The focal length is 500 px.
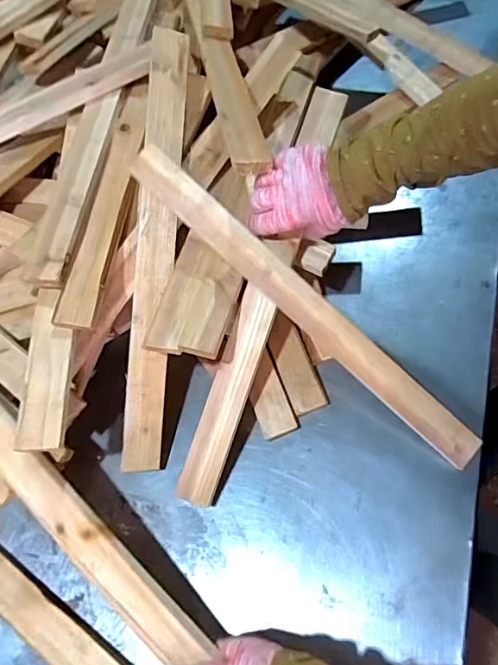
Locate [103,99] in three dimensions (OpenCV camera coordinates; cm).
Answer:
(-18.0, -29.4, 63.7)

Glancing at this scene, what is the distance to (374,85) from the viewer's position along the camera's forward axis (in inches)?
30.87

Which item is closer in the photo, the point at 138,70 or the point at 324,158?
the point at 324,158

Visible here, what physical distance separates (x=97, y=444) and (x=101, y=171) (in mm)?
320

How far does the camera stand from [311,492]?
1.847ft

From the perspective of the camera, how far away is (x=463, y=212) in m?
0.667

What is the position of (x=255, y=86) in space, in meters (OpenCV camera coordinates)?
(0.010, -0.328, 0.650)

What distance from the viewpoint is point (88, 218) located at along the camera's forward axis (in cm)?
55.9

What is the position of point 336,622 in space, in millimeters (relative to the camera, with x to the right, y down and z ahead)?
(90, 290, 507)

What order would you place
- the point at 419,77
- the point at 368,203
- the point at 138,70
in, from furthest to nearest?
the point at 419,77, the point at 138,70, the point at 368,203

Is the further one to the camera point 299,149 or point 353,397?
point 353,397

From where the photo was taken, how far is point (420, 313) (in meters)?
0.613

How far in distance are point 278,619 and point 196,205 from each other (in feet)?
1.434

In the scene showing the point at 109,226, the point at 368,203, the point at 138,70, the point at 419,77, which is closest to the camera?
the point at 368,203

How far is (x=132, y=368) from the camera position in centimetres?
57.3

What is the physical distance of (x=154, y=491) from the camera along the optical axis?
0.592 metres

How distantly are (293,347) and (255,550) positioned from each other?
0.228m

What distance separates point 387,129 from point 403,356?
270mm

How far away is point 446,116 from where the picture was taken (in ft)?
1.316

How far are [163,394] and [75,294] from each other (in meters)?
0.143

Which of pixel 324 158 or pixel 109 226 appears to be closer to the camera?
pixel 324 158

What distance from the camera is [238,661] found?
44.1 centimetres

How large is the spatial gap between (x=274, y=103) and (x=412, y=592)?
615mm
